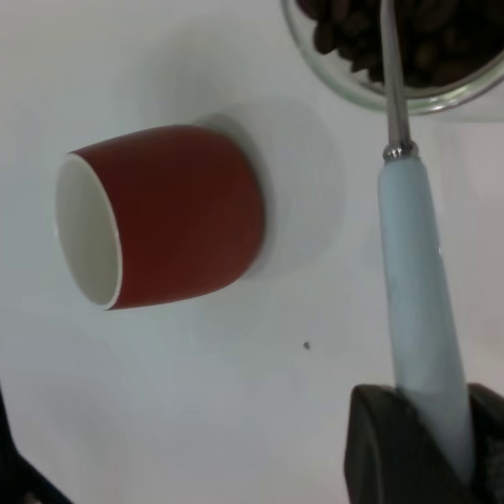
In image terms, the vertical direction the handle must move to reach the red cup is up.
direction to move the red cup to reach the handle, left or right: right
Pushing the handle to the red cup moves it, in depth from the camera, farther
